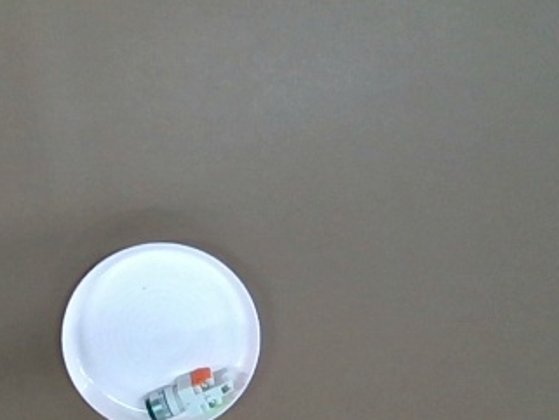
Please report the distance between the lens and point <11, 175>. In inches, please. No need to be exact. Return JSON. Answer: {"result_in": 23}
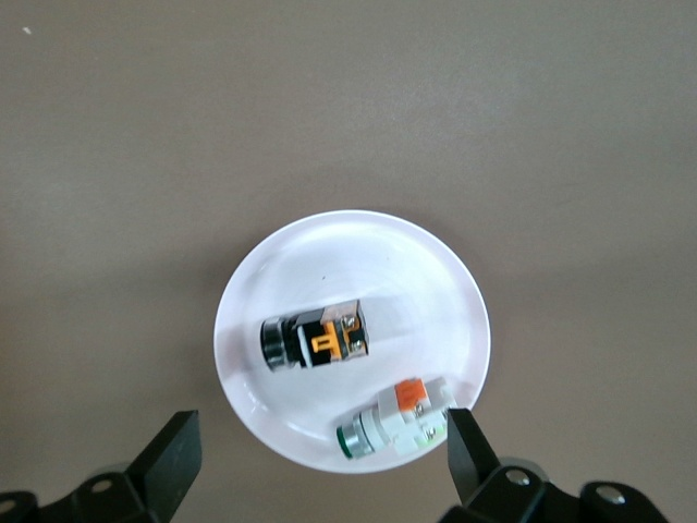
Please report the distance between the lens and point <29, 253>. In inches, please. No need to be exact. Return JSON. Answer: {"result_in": 12}
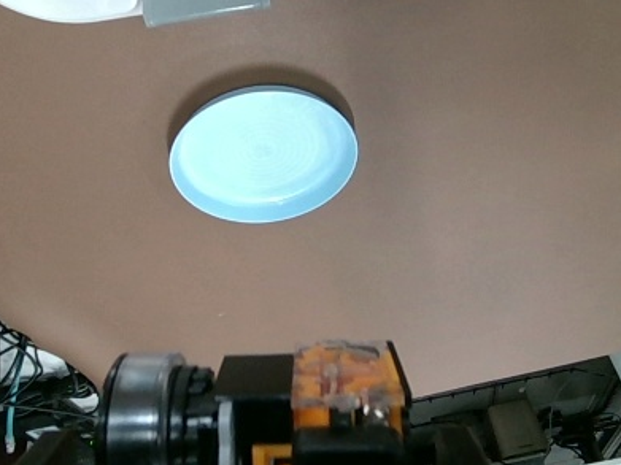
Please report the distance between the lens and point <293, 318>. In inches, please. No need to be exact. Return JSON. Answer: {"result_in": 37}
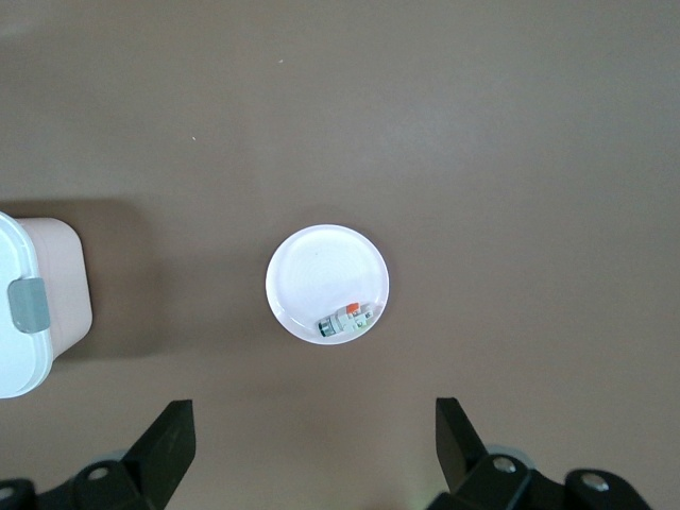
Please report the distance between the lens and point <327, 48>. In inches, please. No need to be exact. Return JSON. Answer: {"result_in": 23}
